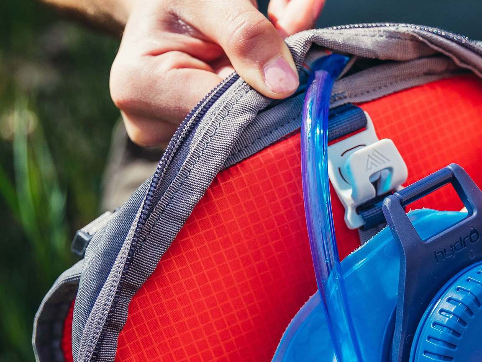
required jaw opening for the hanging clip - 39 millimetres.
